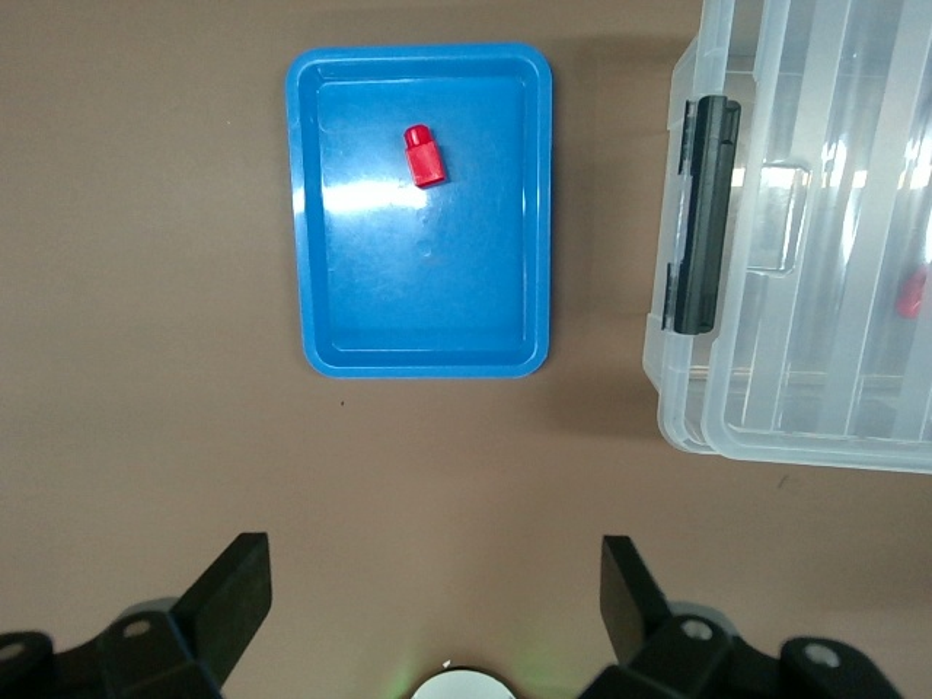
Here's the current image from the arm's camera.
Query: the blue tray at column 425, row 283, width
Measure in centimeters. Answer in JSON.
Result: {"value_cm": 26.1}
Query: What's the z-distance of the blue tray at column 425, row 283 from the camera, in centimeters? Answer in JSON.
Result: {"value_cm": 62.0}
